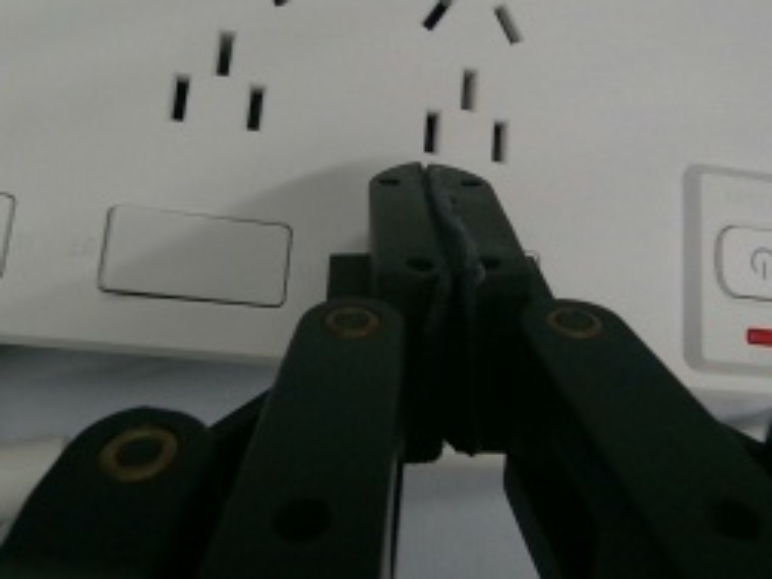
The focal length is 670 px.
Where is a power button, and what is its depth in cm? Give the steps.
Location: (761, 254)
Edge pixels: (762, 230), (762, 300)
Apparent size = 300 - 230 = 70 px
Physical size: about 1.3 cm
Distance from the camera = focal length * physical size / apparent size = 670 * 1.3 / 70 = 12.4 cm
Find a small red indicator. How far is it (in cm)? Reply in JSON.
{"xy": [761, 336], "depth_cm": 12.2}
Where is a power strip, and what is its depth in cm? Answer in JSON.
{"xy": [93, 65], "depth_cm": 11.1}
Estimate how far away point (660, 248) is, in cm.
12.4
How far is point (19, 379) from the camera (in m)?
0.12
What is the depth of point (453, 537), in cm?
13.1
